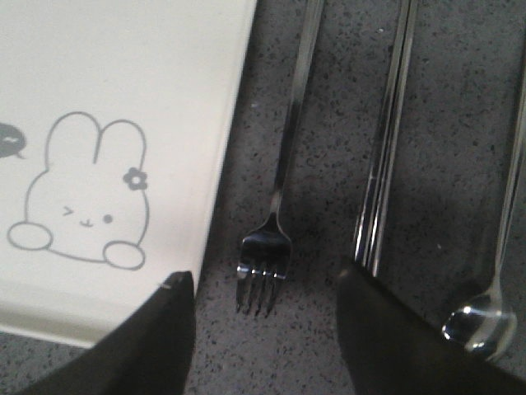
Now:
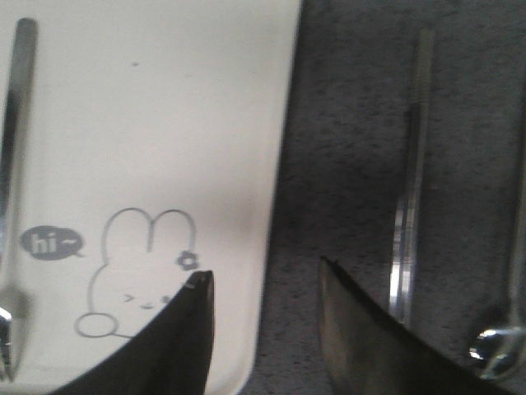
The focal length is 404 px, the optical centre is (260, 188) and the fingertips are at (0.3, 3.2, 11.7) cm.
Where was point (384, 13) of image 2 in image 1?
out of view
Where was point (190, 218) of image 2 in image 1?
[142, 132]
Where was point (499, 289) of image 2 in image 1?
[481, 263]
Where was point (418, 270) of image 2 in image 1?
[389, 226]
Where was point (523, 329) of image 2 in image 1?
[505, 315]
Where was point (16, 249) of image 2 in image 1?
out of view
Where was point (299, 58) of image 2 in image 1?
out of view
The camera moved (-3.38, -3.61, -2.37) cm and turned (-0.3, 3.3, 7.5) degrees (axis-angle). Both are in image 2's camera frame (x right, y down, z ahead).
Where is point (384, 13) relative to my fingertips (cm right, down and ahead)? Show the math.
Match in image 1: out of view, so can't triangulate
Depth by eye ≈ 22.1 cm
Right of the camera ≈ 6.7 cm
Down from the camera ≈ -9.4 cm
Offset = (right, down, depth) − fingertips = (6.7, -9.4, 22.1) − (0.3, 3.2, 11.7) = (6.4, -12.6, 10.4) cm
Would closing now pinch that exact spot? no
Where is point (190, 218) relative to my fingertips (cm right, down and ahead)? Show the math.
Match in image 1: (142, 132)
Lens distortion: small
Without the rotation = (142, 132) rotated by (0.3, -3.3, -7.5) degrees = (110, 146)
Disparity in x = 110 − 190 = -80 px
Pixels from centre = 110 − 260 = -150 px
Depth = (focal length × move right − pixels from centre × move ahead) ÷ disparity = (404 × (-3.38) − (-150) × (-2.37)) ÷ (-80) = (-1365.52 − 355.5) ÷ (-80) = -1721.02 ÷ (-80) = 21.5 cm
Right of the camera = (x − centre x) × depth ÷ focal length = (190 − 260) × 21.5 ÷ 404 = -3.7 cm
Down from the camera = (y − centre y) × depth ÷ focal length = (218 − 188) × 21.5 ÷ 404 = 1.6 cm
Offset = (right, down, depth) − fingertips = (-3.7, 1.6, 21.5) − (0.3, 3.2, 11.7) = (-4.0, -1.6, 9.8) cm
Would closing now pinch that exact spot? no
